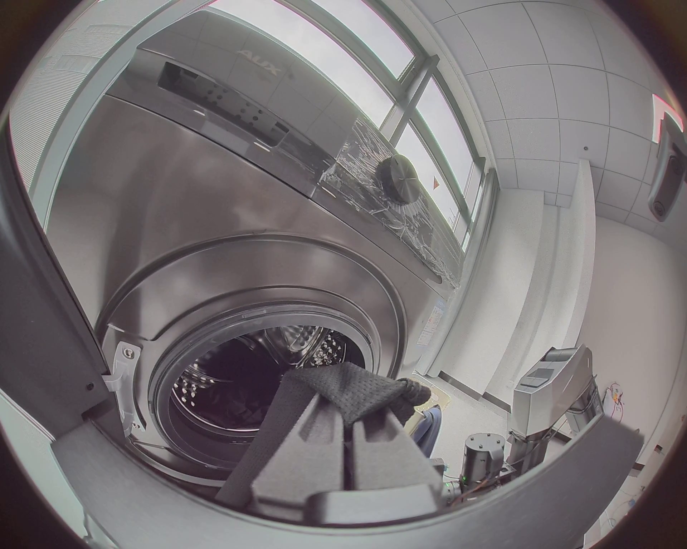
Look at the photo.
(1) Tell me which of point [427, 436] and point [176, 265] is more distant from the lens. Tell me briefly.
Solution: That's point [427, 436].
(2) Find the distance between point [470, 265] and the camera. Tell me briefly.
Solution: Looks like 1.90 metres.
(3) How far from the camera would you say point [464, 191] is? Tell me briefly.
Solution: 1.92 metres.
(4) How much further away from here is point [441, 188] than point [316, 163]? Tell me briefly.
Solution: Roughly 1.44 metres.
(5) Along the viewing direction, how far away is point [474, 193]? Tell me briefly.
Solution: Estimated at 1.99 metres.
